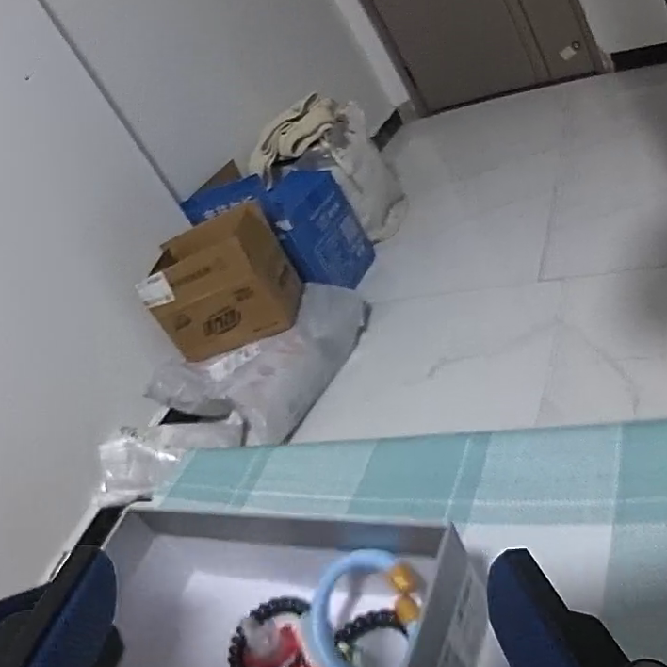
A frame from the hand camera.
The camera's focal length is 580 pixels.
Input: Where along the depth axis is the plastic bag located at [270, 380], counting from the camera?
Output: Roughly 107.6 cm.
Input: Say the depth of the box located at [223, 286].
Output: 110.1 cm.
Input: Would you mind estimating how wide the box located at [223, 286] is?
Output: 29.2 cm
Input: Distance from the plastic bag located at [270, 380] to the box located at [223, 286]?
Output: Just about 20.6 cm.
